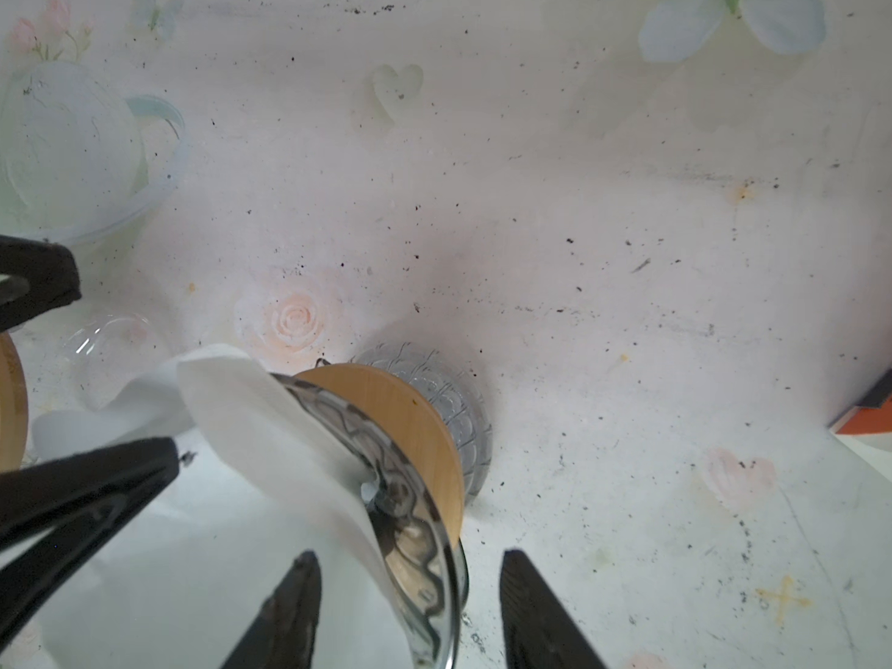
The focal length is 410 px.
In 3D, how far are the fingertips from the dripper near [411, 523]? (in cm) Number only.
1.3
